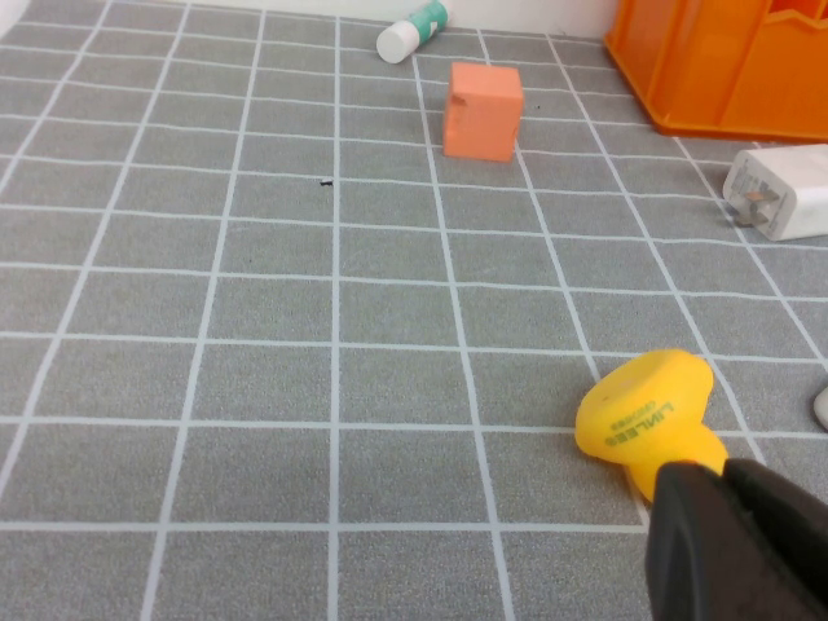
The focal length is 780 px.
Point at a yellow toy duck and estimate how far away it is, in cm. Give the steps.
Pixel: (644, 409)
Edges: (584, 453), (706, 404)
Apparent size = sqrt((706 - 584)^2 + (453 - 404)^2) = 131 px
True size: about 4.1 cm
Depth = focal length * true size / apparent size = 780 * 4.1 / 131 = 24.4 cm
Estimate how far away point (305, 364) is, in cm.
28.9
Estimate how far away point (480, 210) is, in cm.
38.0
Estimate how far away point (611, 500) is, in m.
0.255
